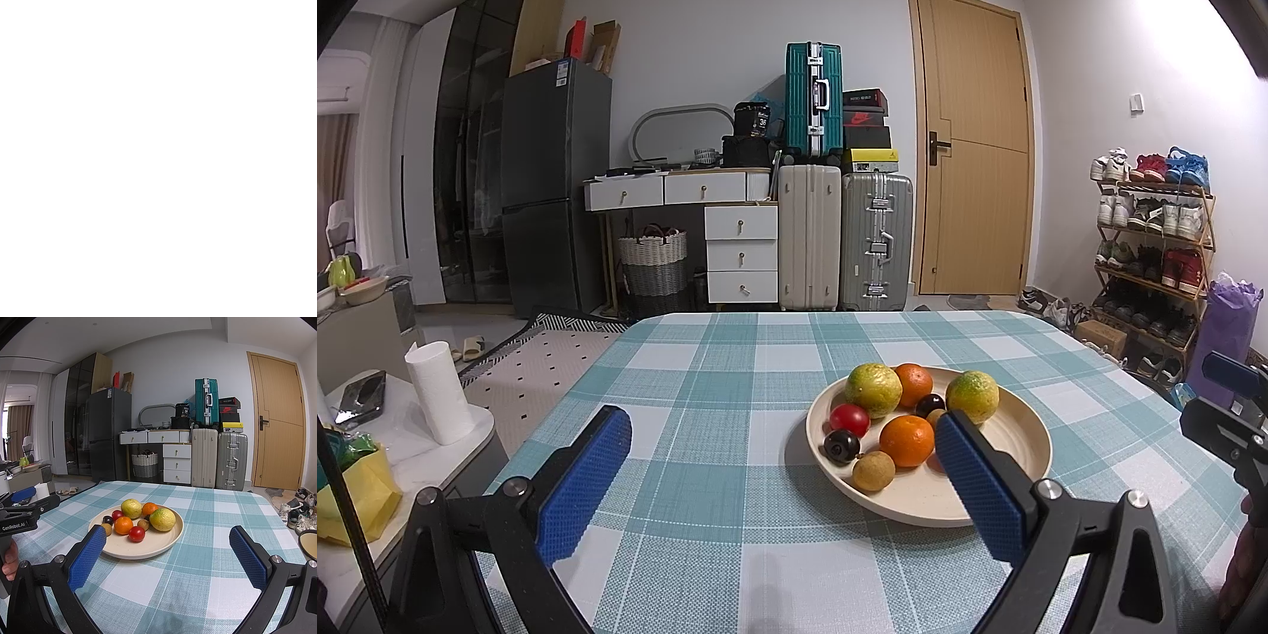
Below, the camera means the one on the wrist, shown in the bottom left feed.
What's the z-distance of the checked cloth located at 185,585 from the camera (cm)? 16.7 cm.
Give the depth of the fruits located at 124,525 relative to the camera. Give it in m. 0.282 m.
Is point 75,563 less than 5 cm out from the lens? No.
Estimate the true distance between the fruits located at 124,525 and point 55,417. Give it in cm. 340.5 cm.
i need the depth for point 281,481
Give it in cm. 175.3 cm.
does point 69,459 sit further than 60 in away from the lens Yes.
